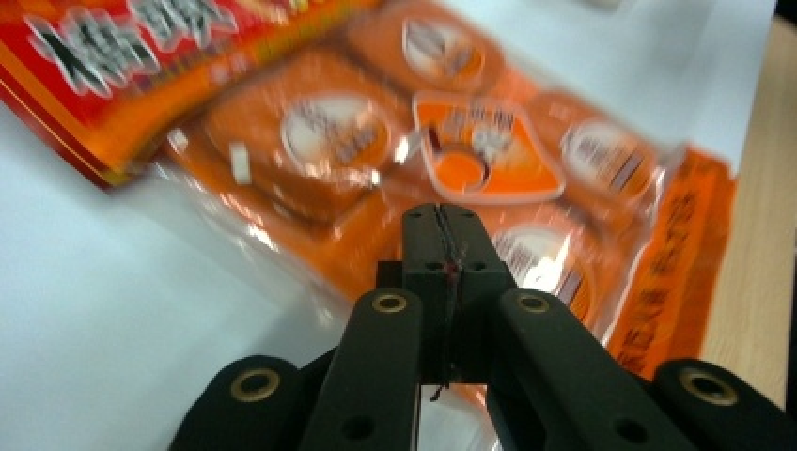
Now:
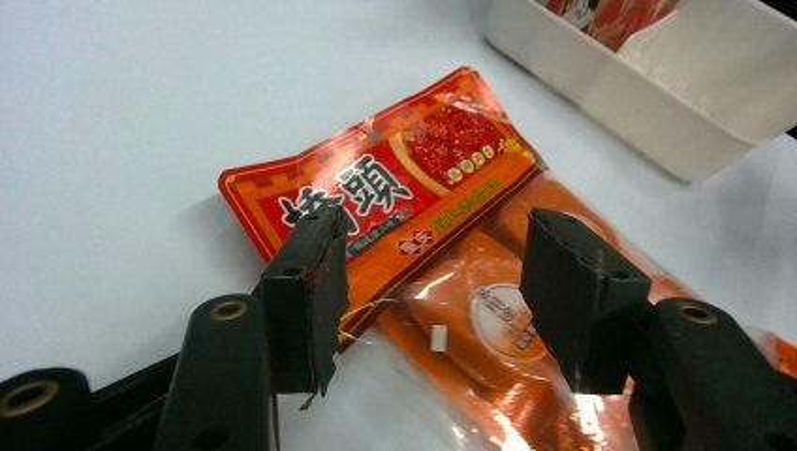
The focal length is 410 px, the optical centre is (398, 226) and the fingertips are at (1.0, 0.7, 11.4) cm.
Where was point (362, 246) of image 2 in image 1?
[162, 84]
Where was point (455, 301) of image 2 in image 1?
[266, 122]
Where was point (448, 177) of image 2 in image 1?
[289, 7]
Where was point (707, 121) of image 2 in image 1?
out of view
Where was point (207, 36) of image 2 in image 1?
out of view
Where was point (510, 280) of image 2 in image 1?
[345, 90]
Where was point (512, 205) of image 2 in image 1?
[366, 24]
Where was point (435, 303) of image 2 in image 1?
[239, 127]
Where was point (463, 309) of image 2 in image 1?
[274, 130]
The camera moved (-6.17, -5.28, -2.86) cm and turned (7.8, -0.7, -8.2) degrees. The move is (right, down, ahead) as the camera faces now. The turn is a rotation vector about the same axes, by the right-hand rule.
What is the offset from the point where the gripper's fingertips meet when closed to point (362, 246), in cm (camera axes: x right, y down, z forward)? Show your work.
In image 1: (162, 84)
Lens distortion: small
With the camera's turn undone = (162, 84) rotated by (-7.8, 0.7, 8.2) degrees = (196, 115)
Parallax in x = 196 - 362 = -166 px
Pixels from centre = 196 - 398 = -202 px
Depth = (focal length * move right - pixels from centre * move ahead) / parallax = (410 * (-6.17) - (-202) * (-2.86)) / (-166) = (-2529.7 - 577.72) / (-166) = -3107.42 / (-166) = 18.7 cm
Right of the camera = (x - centre x) * depth / focal length = (362 - 398) * 18.7 / 410 = -1.6 cm
Down from the camera = (y - centre y) * depth / focal length = (246 - 226) * 18.7 / 410 = 0.9 cm
From the fingertips = (right, down, depth) - fingertips = (-1.6, 0.9, 18.7) - (1.0, 0.7, 11.4) = (-2.6, 0.2, 7.3) cm
Between the fingers? no
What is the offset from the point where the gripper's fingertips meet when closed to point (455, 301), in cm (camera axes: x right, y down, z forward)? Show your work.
In image 1: (266, 122)
Lens distortion: small
With the camera's turn undone = (266, 122) rotated by (-7.8, 0.7, 8.2) degrees = (287, 163)
Parallax in x = 287 - 455 = -168 px
Pixels from centre = 287 - 398 = -111 px
Depth = (focal length * move right - pixels from centre * move ahead) / parallax = (410 * (-6.17) - (-111) * (-2.86)) / (-168) = (-2529.7 - 317.46) / (-168) = -2847.16 / (-168) = 16.9 cm
Right of the camera = (x - centre x) * depth / focal length = (455 - 398) * 16.9 / 410 = 2.3 cm
Down from the camera = (y - centre y) * depth / focal length = (301 - 226) * 16.9 / 410 = 3.1 cm
From the fingertips = (right, down, depth) - fingertips = (2.3, 3.1, 16.9) - (1.0, 0.7, 11.4) = (1.3, 2.4, 5.5) cm
Between the fingers? no
